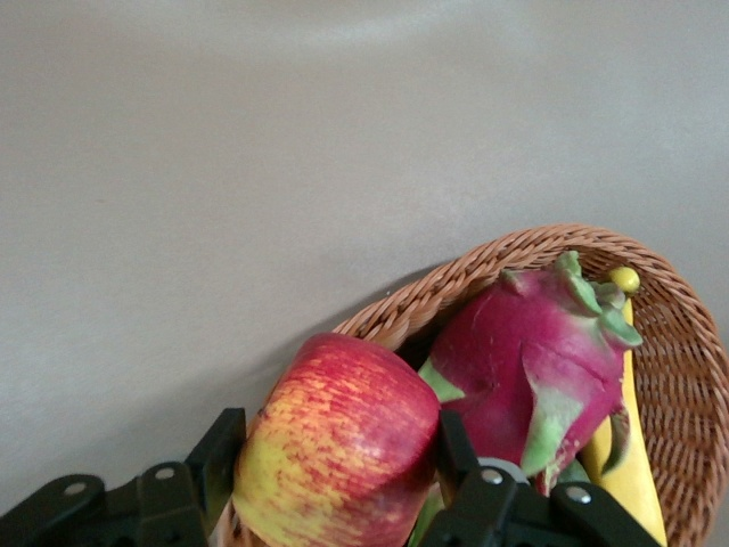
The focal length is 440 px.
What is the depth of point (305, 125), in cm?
30.2
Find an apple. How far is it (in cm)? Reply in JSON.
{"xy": [335, 466], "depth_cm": 12.0}
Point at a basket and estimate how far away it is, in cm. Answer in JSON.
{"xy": [681, 367], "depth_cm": 31.2}
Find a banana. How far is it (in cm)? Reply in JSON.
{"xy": [629, 483], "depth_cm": 26.2}
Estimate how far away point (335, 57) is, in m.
0.312
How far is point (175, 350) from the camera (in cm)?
26.9
